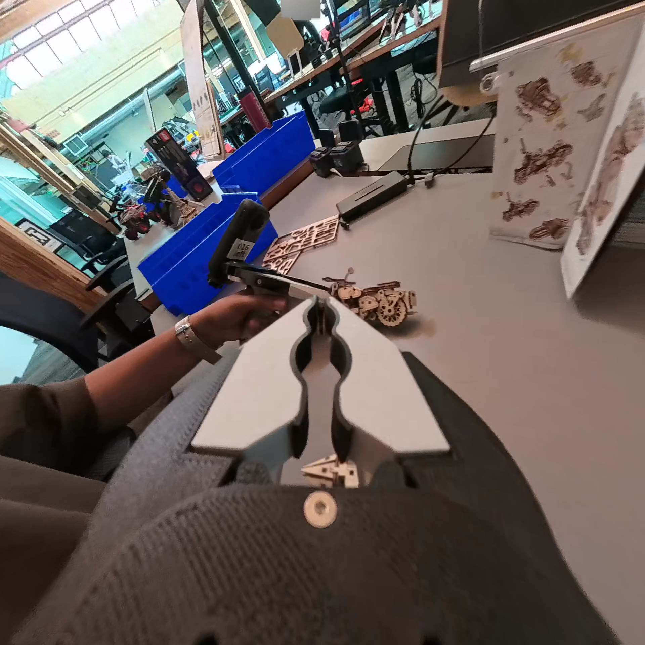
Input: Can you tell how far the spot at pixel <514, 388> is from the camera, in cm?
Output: roughly 22.1 cm
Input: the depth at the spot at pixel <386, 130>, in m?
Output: roughly 2.231 m
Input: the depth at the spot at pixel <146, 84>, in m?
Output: roughly 4.779 m
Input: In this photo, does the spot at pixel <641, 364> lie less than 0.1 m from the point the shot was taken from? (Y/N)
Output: N
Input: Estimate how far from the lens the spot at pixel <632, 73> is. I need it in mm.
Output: roughly 180 mm
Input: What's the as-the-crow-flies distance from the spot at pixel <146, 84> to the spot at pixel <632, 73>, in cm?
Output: roughly 695.8 cm
